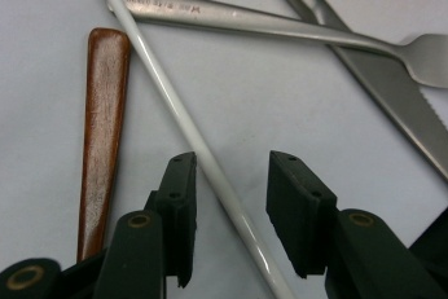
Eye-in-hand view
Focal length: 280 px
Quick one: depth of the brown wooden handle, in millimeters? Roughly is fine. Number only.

110

